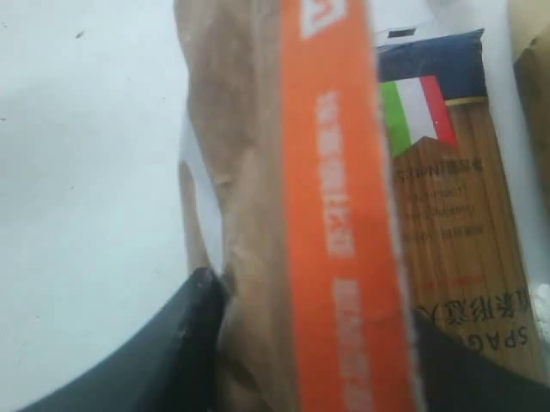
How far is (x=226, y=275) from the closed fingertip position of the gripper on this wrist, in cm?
2.6

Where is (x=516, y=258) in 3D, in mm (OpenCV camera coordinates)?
(109, 32, 193)

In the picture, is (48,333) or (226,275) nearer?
(226,275)

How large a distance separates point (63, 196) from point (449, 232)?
189 millimetres

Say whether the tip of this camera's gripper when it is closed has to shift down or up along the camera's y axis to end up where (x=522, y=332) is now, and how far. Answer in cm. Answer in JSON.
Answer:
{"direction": "down", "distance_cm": 2.9}

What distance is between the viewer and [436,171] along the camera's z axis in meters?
0.193

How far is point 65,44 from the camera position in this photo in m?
0.227

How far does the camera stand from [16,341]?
0.212 metres

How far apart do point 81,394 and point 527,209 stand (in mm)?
217

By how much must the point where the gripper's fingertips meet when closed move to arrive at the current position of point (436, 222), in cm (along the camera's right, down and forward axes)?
(7.1, -1.8, 7.1)

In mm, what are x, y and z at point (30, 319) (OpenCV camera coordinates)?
(-121, 66, 213)

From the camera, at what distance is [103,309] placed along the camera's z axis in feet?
0.698

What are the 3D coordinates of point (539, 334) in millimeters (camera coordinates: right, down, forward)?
(121, 67, 195)

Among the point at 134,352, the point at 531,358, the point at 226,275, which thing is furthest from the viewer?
the point at 531,358

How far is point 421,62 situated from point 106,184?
168 millimetres

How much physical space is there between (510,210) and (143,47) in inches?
7.87

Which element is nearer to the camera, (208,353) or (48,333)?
(208,353)

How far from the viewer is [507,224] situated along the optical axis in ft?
0.636

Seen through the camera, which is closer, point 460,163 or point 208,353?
point 208,353

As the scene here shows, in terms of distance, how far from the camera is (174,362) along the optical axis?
7.2cm

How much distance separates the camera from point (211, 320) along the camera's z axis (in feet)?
0.293

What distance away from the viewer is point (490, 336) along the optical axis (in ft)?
0.604

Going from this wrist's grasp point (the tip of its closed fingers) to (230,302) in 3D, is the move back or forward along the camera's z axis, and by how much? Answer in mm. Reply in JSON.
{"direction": "back", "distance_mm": 26}

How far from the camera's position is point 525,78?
19.1 centimetres

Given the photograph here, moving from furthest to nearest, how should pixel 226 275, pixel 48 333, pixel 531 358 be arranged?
1. pixel 48 333
2. pixel 531 358
3. pixel 226 275

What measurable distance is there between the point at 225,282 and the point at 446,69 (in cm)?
15.8

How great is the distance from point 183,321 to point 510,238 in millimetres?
165
